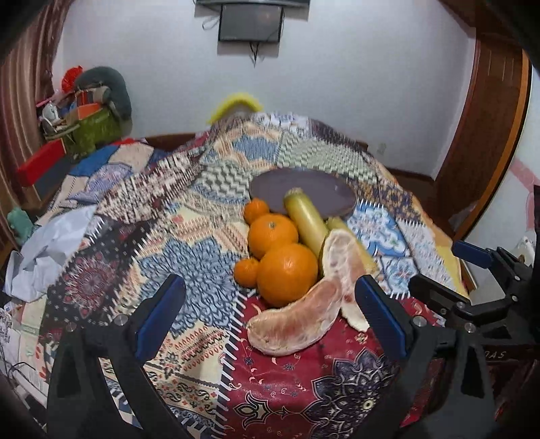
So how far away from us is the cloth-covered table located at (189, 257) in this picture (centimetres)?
It's roughly 23 cm from the lens.
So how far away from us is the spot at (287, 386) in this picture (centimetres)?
It's roughly 13 cm from the lens.
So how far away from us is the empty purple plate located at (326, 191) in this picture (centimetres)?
It's roughly 38 cm from the lens.
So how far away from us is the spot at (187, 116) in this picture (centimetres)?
It's roughly 132 cm from the lens.
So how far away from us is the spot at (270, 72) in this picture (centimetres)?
It's roughly 118 cm from the lens.
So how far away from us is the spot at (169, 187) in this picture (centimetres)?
It's roughly 33 cm from the lens.
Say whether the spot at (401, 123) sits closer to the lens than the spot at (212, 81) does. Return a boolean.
false
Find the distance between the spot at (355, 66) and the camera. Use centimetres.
113 cm from the camera.
